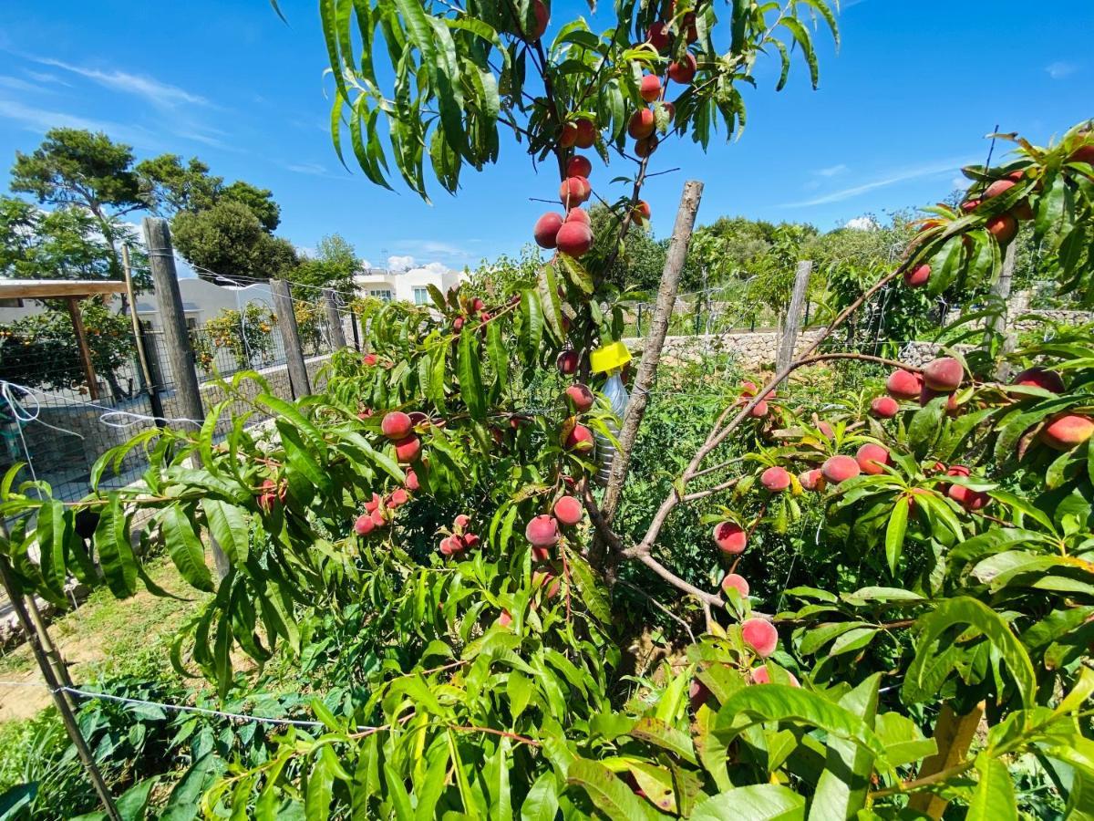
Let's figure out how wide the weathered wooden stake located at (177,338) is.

Maybe 0.10 m.

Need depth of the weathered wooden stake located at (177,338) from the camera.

I'd say 2.39 m.

